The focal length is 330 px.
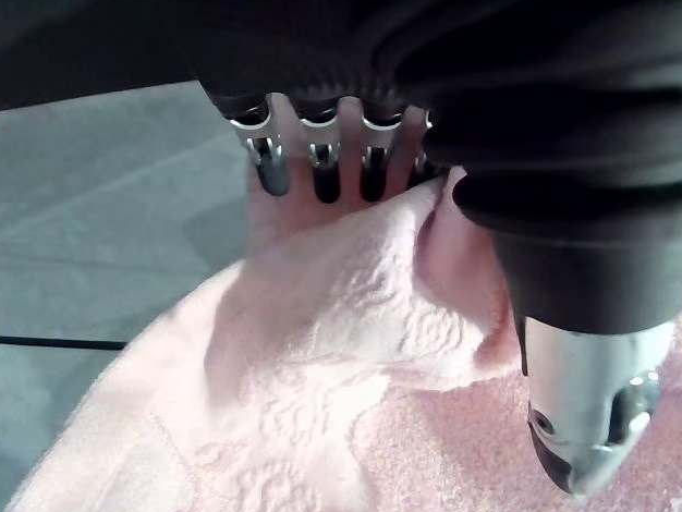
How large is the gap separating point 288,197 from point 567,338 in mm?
124

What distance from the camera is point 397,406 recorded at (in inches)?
4.90

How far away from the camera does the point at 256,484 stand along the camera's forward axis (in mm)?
129

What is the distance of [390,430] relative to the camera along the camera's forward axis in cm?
12.5

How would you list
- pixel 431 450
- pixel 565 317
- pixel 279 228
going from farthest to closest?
pixel 279 228 > pixel 431 450 > pixel 565 317

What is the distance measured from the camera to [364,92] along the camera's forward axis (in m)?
0.08

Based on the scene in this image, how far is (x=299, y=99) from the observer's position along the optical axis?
10.1 centimetres

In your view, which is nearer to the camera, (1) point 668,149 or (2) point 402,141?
(1) point 668,149

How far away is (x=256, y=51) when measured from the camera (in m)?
0.07

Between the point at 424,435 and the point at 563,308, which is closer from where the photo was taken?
the point at 563,308

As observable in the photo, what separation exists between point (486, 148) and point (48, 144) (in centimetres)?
36.6

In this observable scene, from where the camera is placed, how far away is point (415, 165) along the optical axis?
0.12 m

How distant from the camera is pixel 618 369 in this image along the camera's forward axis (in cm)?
6.4

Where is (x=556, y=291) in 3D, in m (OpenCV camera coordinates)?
(0.040, 0.007, 0.059)

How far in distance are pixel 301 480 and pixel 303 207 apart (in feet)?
0.38

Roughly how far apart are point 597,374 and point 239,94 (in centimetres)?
11.7

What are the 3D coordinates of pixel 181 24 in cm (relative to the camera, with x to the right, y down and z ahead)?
(-3.4, -5.0, 7.3)

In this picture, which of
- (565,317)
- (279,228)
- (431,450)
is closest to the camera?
(565,317)

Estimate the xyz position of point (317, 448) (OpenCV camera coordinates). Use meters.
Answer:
(-0.009, 0.076, 0.127)

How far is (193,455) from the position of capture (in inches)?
5.13

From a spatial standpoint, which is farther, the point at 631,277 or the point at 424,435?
the point at 424,435

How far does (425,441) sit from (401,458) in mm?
11

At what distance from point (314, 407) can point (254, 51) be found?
0.12 m
